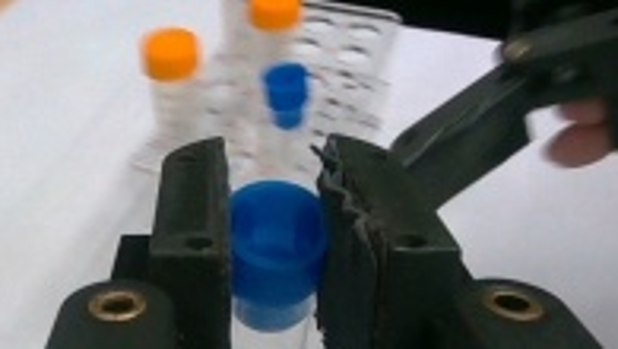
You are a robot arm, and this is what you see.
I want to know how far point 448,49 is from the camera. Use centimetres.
48.5

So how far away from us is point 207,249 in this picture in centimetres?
7.4

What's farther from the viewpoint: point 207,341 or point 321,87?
point 321,87

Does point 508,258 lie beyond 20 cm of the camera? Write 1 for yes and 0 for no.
1

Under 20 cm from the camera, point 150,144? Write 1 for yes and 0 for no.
0

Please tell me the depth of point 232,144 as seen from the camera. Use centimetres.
29.1

